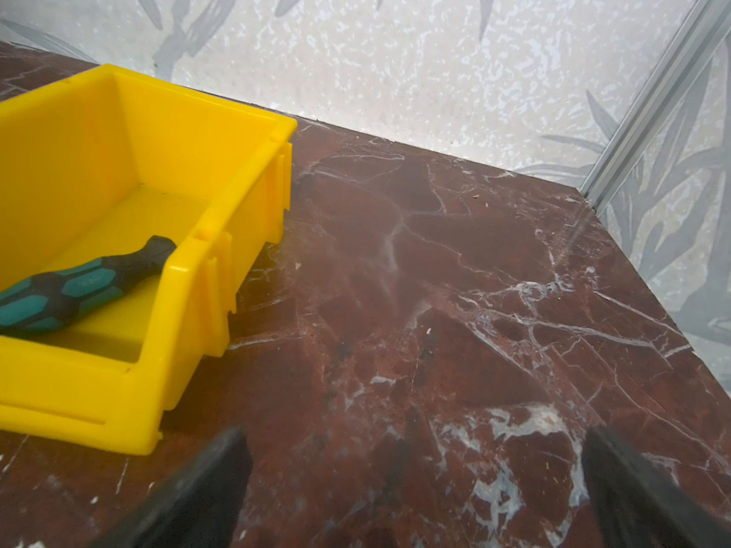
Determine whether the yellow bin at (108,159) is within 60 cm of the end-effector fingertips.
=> Yes
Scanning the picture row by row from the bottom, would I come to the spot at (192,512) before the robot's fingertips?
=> Yes
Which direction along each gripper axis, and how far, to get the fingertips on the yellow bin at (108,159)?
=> Left: 19.9 cm, up: 3.7 cm, forward: 15.5 cm
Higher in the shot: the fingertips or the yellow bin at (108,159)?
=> The yellow bin at (108,159)
